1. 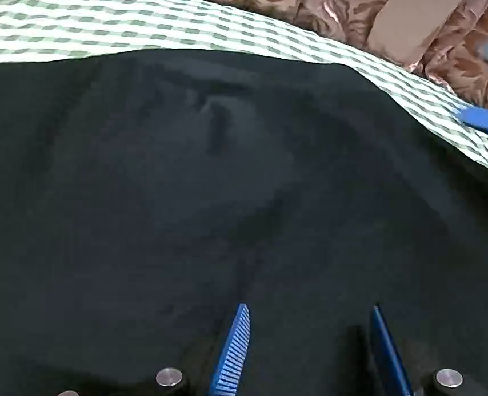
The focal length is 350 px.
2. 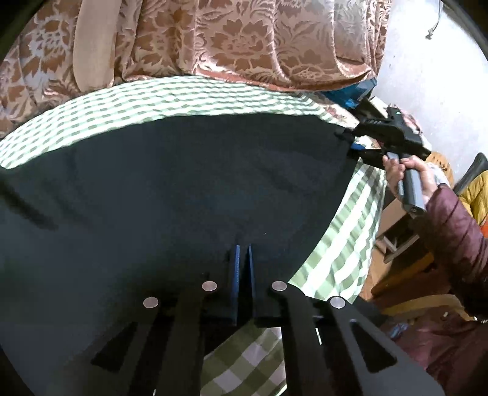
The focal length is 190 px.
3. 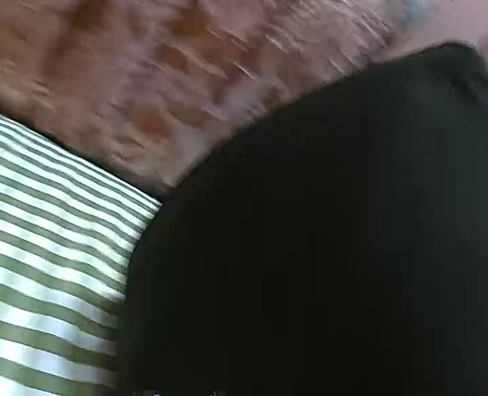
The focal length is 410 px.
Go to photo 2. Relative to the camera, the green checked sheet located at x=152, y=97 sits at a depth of 29.7 cm.
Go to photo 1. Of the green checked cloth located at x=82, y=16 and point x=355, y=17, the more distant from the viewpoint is point x=355, y=17.
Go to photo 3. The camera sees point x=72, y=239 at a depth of 36.0 cm.
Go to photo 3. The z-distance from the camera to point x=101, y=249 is 38.0 cm.
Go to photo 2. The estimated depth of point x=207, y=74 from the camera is 43.6 cm.
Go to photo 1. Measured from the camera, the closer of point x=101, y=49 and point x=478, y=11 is point x=101, y=49.
